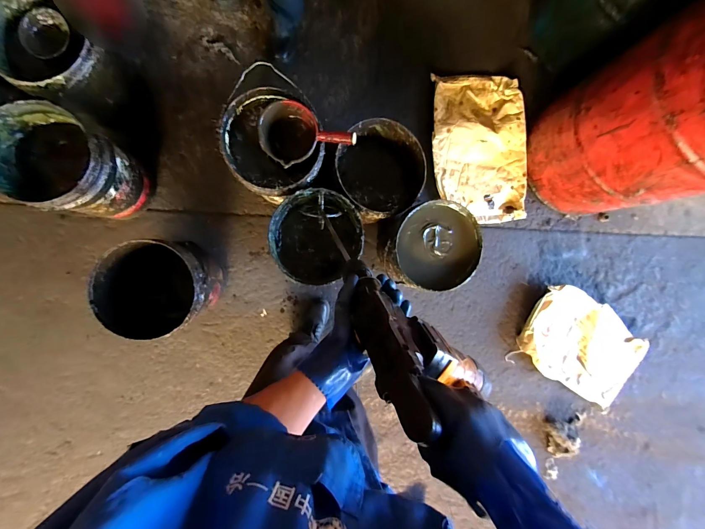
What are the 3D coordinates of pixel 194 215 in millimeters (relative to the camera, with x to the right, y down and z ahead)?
(-695, -217, 1332)

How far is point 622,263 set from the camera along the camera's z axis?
5.397 ft

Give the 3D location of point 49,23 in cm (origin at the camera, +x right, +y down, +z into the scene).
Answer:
(-96.4, -76.6, 96.1)

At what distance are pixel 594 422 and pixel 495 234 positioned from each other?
3.701 ft

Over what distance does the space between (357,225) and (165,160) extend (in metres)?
0.914

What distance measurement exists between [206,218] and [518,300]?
1537mm

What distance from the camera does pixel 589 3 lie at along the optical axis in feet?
4.131

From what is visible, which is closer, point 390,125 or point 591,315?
point 390,125

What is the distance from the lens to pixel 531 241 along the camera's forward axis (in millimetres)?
1521

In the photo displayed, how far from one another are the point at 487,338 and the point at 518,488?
131.6cm

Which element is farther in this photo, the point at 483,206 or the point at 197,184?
the point at 483,206

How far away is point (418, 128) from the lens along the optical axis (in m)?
1.395

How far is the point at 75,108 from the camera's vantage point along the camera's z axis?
100.4 centimetres

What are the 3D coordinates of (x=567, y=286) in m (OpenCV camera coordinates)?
(1.042, 0.109, 1.464)

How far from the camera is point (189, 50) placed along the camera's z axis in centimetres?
131.5

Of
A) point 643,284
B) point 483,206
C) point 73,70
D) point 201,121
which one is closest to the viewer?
point 73,70

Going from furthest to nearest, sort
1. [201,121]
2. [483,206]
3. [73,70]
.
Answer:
[483,206] > [201,121] > [73,70]

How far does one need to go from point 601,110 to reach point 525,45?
2.287ft

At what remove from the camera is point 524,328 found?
1494 mm

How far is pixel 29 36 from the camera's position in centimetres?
93.6

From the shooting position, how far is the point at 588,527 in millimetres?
1630

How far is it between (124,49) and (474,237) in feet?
5.380
